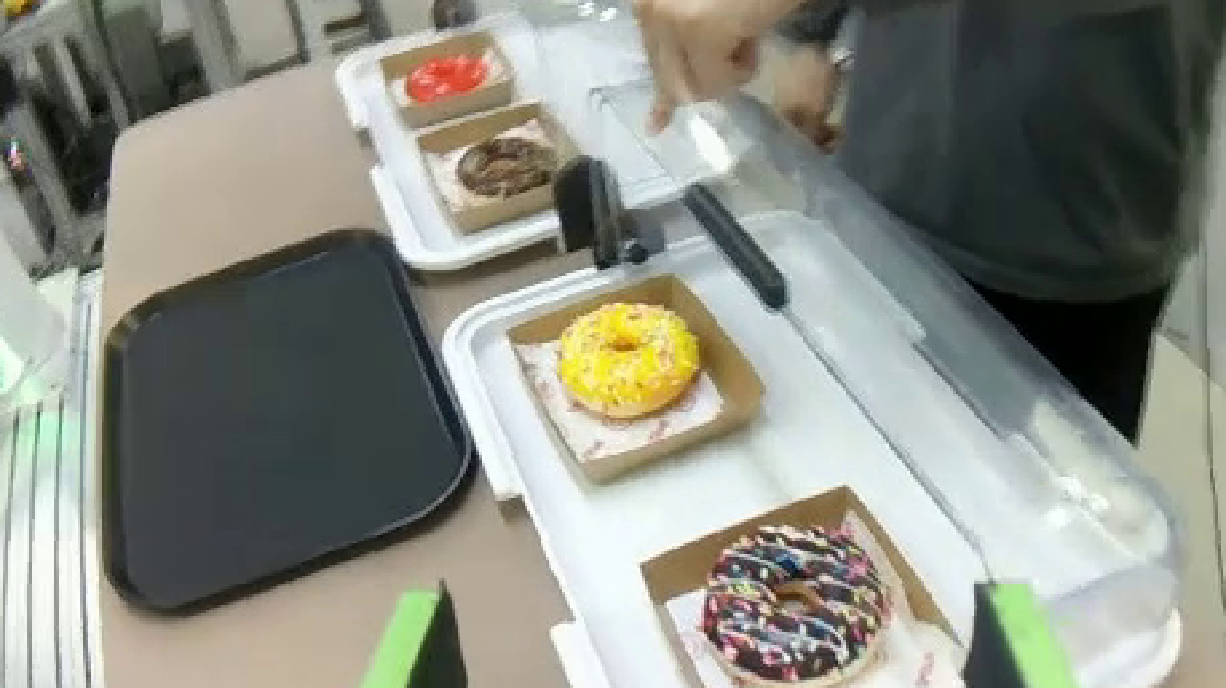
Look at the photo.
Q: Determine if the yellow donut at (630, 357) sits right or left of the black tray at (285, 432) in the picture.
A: right
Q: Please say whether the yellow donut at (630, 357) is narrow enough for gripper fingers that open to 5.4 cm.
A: no
